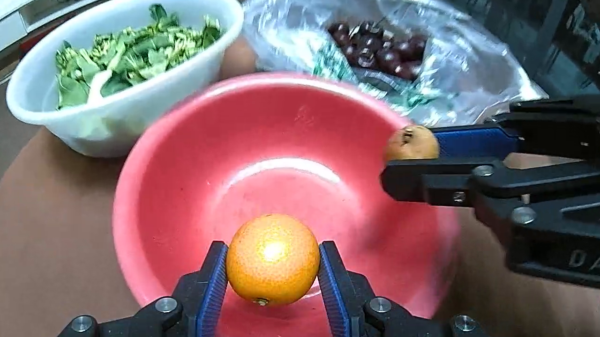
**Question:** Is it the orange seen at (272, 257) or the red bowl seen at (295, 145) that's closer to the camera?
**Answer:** orange

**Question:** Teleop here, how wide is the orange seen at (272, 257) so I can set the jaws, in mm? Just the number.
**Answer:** 35

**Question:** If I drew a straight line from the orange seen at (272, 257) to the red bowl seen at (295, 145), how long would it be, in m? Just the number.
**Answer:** 0.136

